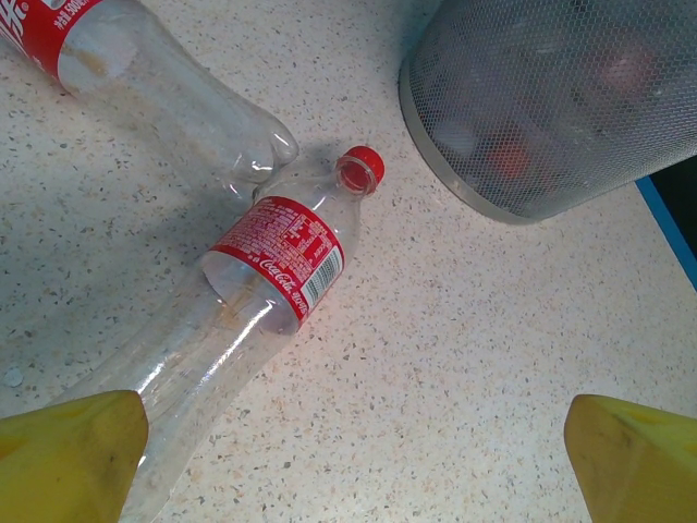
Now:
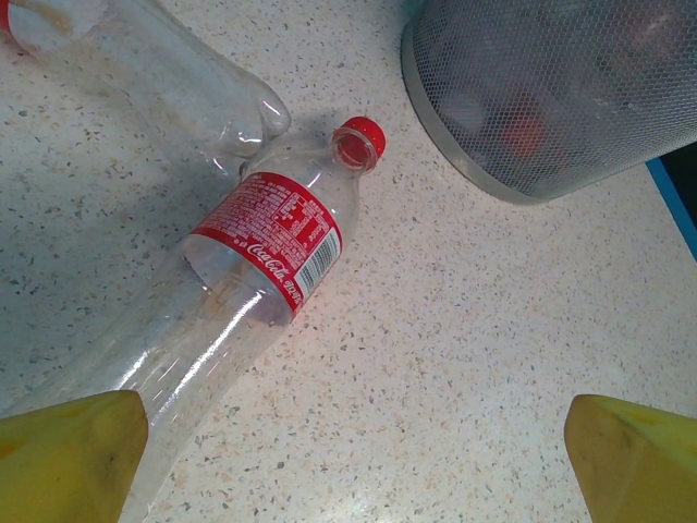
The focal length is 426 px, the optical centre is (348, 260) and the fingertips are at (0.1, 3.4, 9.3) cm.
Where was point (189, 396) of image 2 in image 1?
[203, 398]
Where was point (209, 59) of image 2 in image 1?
[227, 97]
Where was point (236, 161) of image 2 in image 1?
[249, 187]
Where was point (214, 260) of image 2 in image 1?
[230, 274]
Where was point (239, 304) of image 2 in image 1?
[251, 313]
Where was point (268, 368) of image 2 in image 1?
[276, 375]
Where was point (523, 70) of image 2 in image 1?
[506, 100]
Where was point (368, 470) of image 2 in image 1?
[369, 472]
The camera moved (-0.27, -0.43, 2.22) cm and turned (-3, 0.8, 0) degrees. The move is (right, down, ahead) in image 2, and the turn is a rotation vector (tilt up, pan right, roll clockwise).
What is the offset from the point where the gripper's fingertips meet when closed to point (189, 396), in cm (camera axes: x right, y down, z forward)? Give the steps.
In image 1: (203, 398)
Lens distortion: small
Corrected for the turn = (203, 398) rotated by (3, -0.8, 0) degrees = (199, 374)
Parallax in y = 374 - 396 = -22 px
Pixels from centre = 374 - 260 = 114 px
Depth = (focal length * move down - pixels from centre * move ahead) / parallax = (426 * (-0.43) - 114 * 2.22) / (-22) = (-183.18 - 253.08) / (-22) = -436.26 / (-22) = 19.8 cm
Right of the camera = (x - centre x) * depth / focal length = (189 - 348) * 19.8 / 426 = -7.4 cm
Down from the camera = (y - centre y) * depth / focal length = (396 - 260) * 19.8 / 426 = 6.3 cm
Offset = (right, down, depth) - fingertips = (-7.4, 6.3, 19.8) - (0.1, 3.4, 9.3) = (-7.5, 2.9, 10.5) cm
Would closing now pinch that exact spot? no
